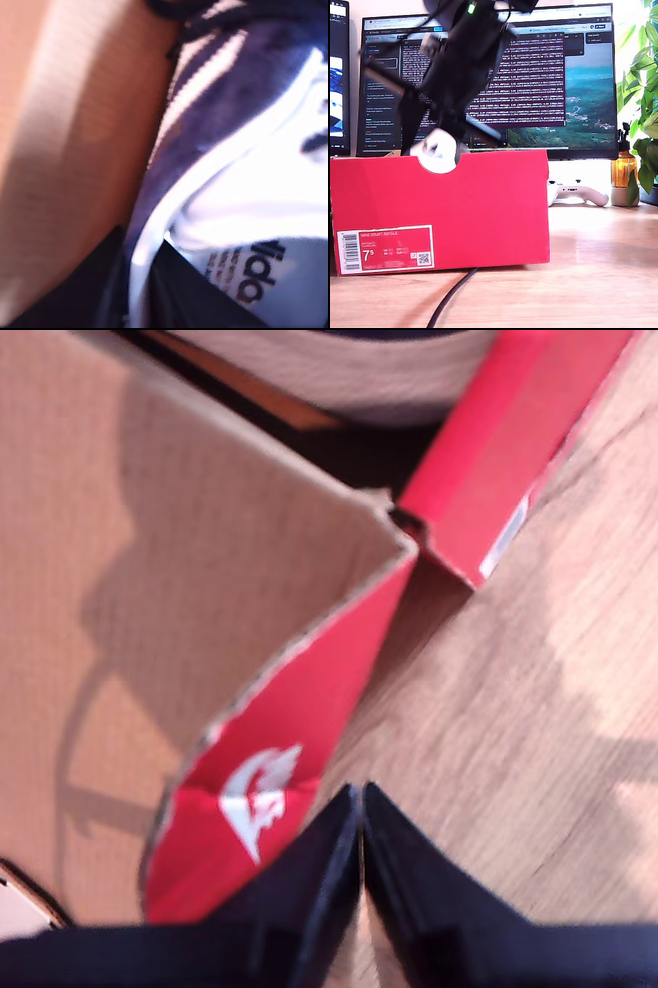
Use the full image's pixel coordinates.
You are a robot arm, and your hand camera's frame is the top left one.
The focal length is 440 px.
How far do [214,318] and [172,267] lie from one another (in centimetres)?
2.2

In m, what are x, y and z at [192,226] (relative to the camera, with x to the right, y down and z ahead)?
(0.007, 0.015, 0.106)

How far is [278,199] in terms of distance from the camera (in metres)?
0.102

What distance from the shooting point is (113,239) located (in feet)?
0.389

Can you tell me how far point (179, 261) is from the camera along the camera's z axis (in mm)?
106

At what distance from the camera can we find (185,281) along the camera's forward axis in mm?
97

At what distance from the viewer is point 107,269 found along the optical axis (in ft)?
0.332

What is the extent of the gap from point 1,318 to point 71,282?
0.062m

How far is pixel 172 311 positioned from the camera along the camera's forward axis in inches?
3.49

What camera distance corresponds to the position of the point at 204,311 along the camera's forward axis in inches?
3.37

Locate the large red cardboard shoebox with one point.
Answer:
(35, 135)

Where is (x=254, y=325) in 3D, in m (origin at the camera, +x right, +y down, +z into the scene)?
(0.016, 0.029, 0.082)

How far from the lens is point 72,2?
0.129m
